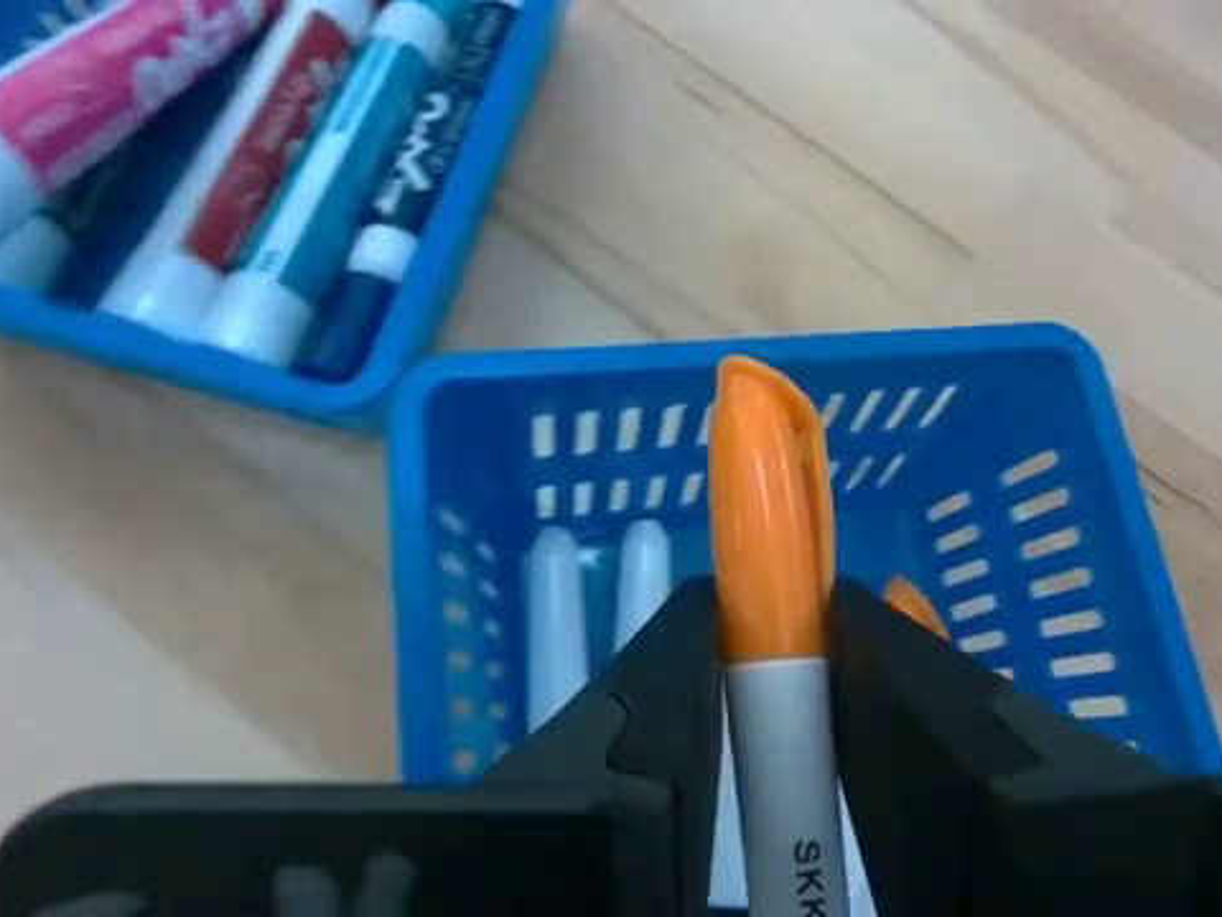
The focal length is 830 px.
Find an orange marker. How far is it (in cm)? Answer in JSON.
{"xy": [770, 462], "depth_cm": 10.3}
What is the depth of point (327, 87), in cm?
17.7
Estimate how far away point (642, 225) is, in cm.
19.9
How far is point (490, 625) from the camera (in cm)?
13.9
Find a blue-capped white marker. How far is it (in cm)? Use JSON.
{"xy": [260, 317], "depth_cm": 15.3}
